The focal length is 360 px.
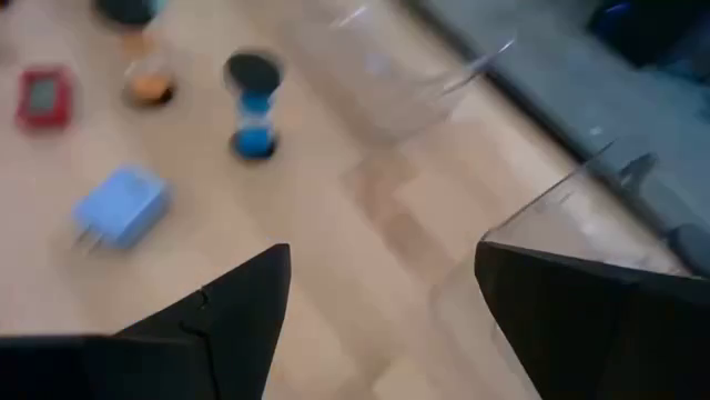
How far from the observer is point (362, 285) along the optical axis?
32.5 cm

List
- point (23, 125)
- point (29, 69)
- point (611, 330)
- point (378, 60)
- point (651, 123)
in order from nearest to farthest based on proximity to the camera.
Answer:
point (611, 330)
point (23, 125)
point (29, 69)
point (378, 60)
point (651, 123)

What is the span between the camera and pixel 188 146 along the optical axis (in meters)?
0.356

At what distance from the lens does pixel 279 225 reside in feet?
1.102

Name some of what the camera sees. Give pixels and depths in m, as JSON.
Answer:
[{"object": "cube", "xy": [120, 208], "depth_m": 0.284}]

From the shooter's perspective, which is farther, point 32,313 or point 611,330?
point 32,313

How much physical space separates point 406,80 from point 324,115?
0.134m

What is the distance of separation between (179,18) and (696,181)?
2.591 meters

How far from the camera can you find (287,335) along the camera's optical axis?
11.45 inches

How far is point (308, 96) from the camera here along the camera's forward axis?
1.390 feet

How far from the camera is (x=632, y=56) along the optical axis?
2439 mm

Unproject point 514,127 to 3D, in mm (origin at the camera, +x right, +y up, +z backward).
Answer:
(213, 95, -476)

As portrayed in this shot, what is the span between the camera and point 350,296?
31.7 centimetres

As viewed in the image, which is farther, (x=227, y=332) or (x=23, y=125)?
(x=23, y=125)

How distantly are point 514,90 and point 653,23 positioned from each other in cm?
264.5

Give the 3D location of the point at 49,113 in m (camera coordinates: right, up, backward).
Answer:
(-0.277, 0.078, -0.326)

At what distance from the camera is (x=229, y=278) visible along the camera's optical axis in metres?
0.081

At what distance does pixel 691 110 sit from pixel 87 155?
3178 millimetres
